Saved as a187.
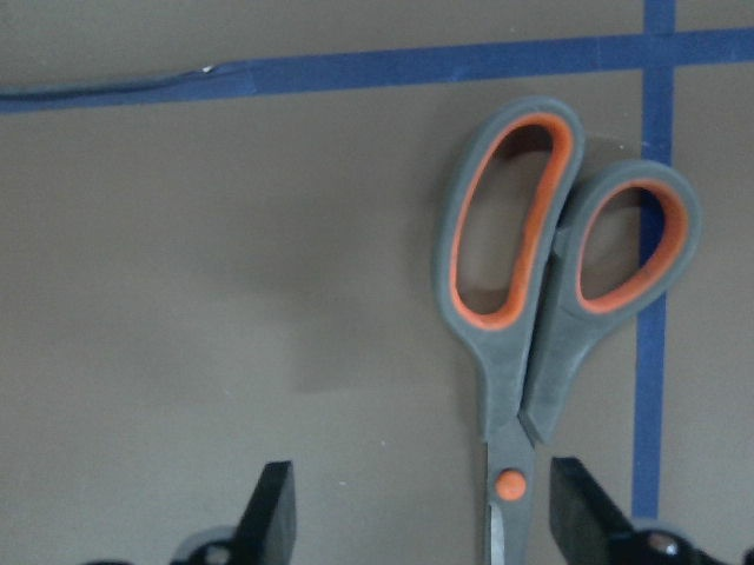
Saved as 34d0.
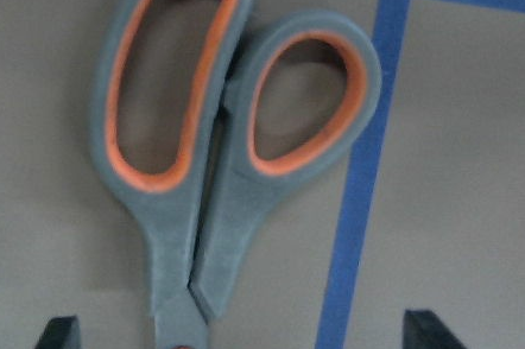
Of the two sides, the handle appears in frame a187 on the right.
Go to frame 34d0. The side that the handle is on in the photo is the left.
